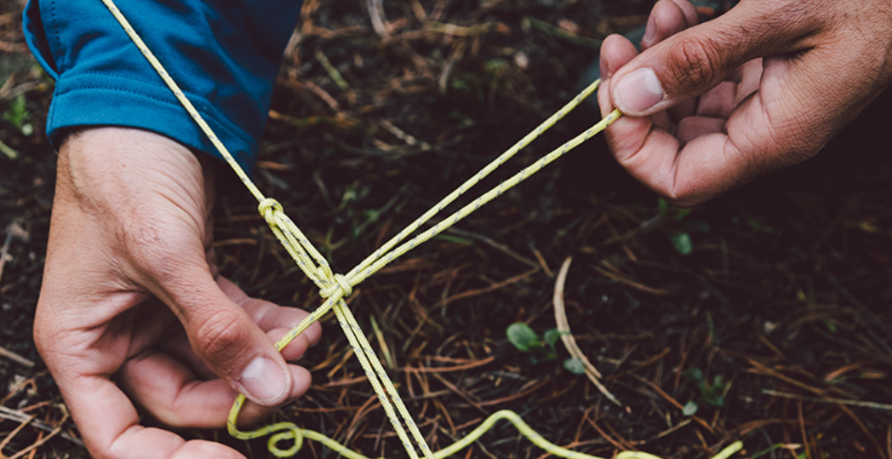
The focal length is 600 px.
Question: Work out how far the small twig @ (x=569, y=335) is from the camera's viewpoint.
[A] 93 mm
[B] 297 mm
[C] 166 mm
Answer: B

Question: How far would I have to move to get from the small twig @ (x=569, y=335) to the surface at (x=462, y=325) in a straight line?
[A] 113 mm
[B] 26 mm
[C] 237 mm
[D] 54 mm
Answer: D

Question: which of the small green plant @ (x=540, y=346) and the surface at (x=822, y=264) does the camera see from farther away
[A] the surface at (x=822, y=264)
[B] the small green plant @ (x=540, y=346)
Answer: A

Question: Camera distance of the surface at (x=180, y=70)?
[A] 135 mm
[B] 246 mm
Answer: B

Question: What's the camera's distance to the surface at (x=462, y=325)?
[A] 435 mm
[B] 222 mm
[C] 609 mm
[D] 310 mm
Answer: D

